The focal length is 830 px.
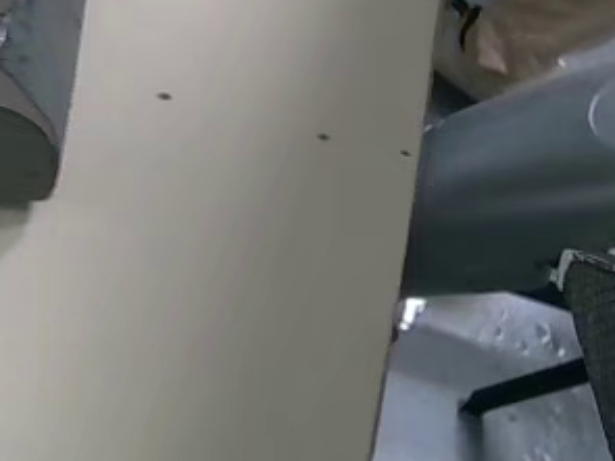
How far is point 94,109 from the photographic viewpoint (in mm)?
178

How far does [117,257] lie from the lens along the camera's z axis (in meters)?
0.160

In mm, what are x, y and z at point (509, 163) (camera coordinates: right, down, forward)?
(101, -34, 433)

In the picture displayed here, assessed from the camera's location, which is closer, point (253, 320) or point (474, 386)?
point (253, 320)

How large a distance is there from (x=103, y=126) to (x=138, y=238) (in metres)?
0.029

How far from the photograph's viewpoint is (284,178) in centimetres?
18.0

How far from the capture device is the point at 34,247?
156mm

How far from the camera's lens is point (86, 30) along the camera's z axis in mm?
189

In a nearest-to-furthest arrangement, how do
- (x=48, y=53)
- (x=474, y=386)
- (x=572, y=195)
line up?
(x=48, y=53), (x=572, y=195), (x=474, y=386)

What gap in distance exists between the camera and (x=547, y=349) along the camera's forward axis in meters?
1.007

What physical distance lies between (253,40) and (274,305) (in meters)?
0.071

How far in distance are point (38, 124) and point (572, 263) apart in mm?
92

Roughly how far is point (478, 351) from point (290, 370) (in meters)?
0.855

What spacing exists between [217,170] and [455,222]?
0.299 metres

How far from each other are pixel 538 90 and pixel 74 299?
345mm

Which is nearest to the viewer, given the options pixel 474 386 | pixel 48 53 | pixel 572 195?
pixel 48 53

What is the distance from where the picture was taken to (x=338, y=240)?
17.5cm

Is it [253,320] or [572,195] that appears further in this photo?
[572,195]

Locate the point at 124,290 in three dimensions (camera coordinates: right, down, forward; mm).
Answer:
(-35, 12, 156)

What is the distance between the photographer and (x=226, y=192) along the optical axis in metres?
0.174

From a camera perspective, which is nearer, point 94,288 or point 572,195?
point 94,288

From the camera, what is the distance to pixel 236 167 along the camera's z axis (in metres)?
0.178

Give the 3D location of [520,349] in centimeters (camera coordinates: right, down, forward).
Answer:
(24.3, 13.7, 99.8)
